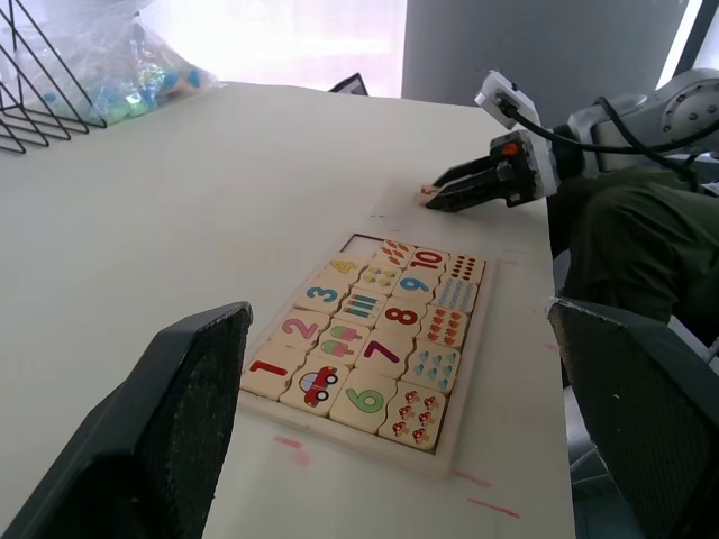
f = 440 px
Distance from camera to the tile at pixel (428, 193): does it exceed 220 millimeters?
A) Yes B) No
Answer:
A) Yes
quick q: the board at pixel (378, 340) under 530 millimeters from the cam?
A) Yes B) No
Answer:
A) Yes
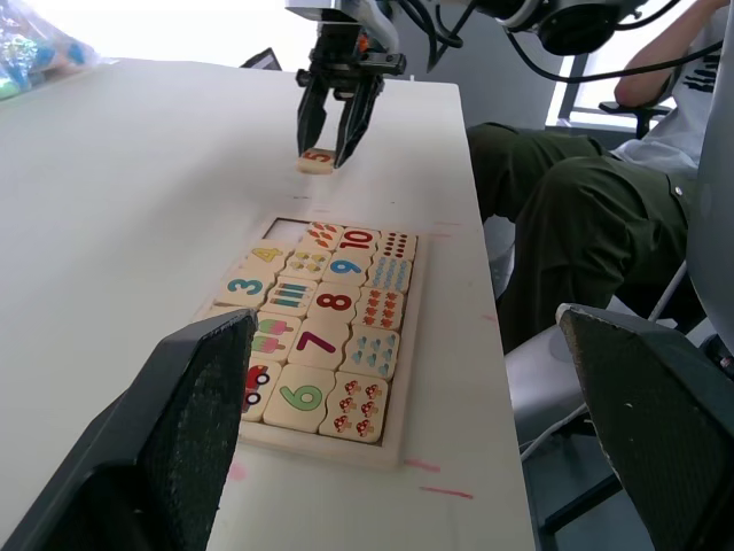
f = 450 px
Distance from camera to the surface at (104, 217): does it exceed 200 millimeters?
A) No B) Yes
Answer:
B) Yes
quick q: the surface at (166, 207) under 300 millimeters from the cam?
A) Yes B) No
Answer:
B) No
